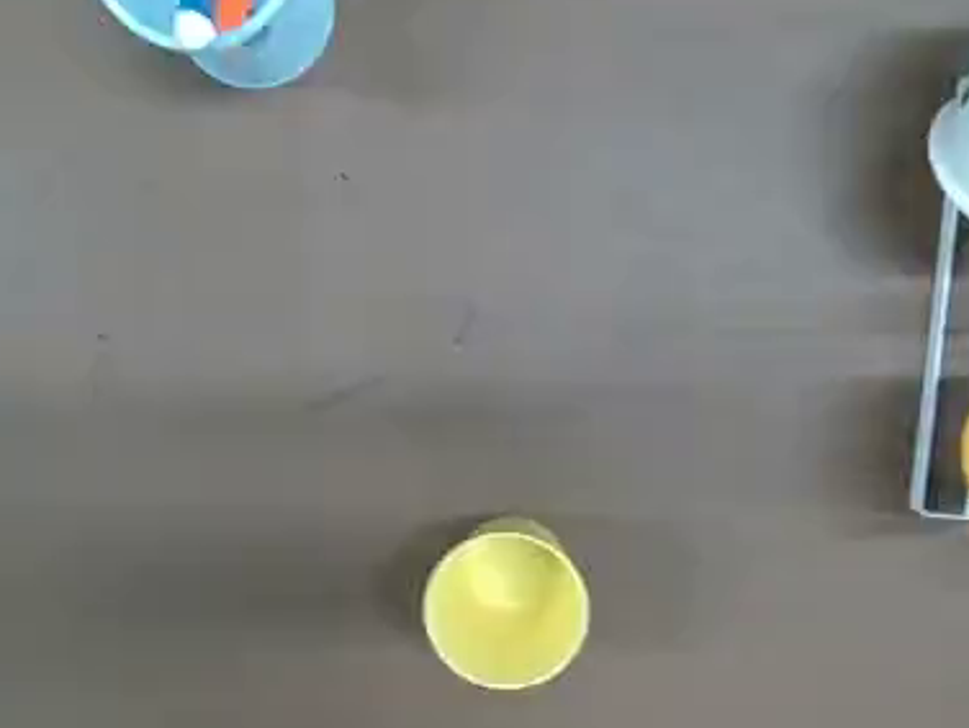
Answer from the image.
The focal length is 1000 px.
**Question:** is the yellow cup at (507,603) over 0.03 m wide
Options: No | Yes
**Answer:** Yes

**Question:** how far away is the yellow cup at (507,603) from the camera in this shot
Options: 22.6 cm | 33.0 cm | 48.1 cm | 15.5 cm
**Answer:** 48.1 cm

